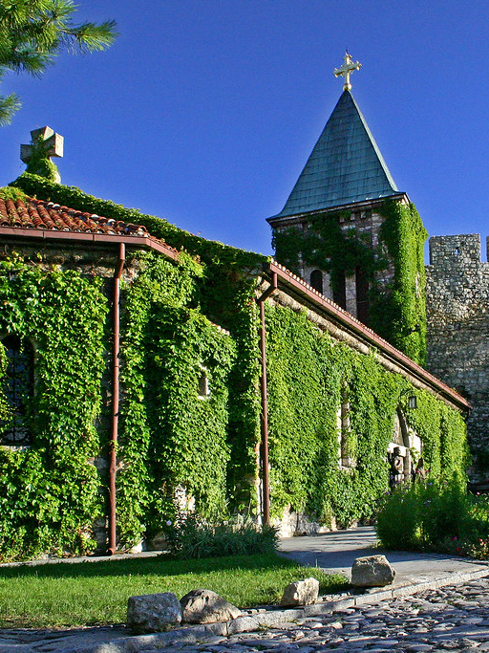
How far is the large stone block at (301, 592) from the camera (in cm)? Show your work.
Endpoints: (281, 596), (319, 589)
Real span ≈ 34.2 cm
Span in pixels = √((319 − 281)² + (596 − 589)²) = 39 px
Focal length ≈ 840 px
Distance = focal length × real span / span in pixels = 840 × 34.2 / 39 = 736.6 cm
